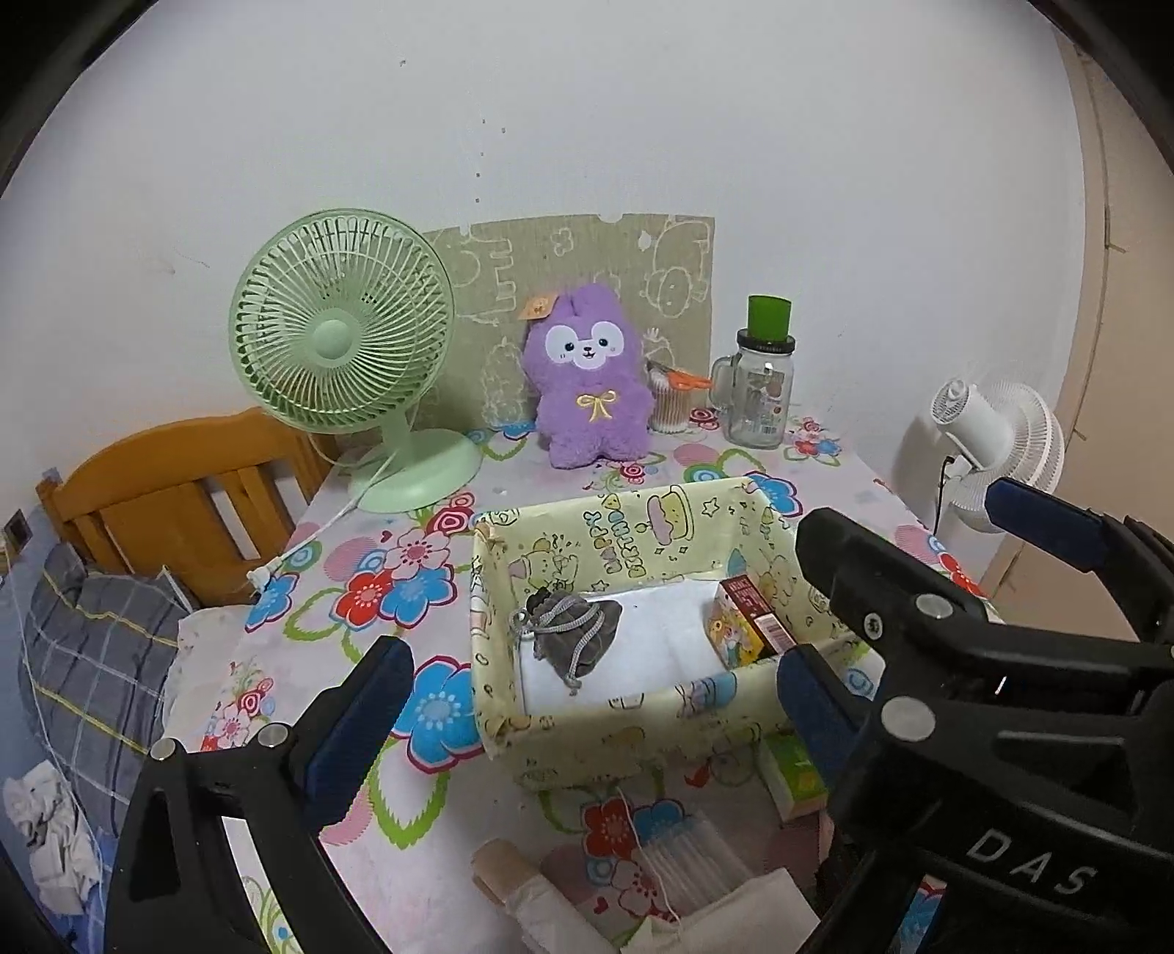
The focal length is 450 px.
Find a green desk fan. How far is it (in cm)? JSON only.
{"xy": [340, 319], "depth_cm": 30.4}
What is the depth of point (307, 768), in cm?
6.0
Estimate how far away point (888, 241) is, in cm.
51.0
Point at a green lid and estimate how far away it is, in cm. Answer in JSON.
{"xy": [768, 316], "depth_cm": 45.4}
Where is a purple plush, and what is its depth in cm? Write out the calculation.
Pixel: (580, 359)
Edges: (537, 388), (640, 366)
Span in pixels = sqrt((640 - 537)^2 + (388 - 366)^2) = 105 px
Actual span: about 12.3 cm
Distance from the camera = focal length * actual span / span in pixels = 450 * 12.3 / 105 = 52.7 cm
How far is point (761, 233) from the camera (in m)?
0.506
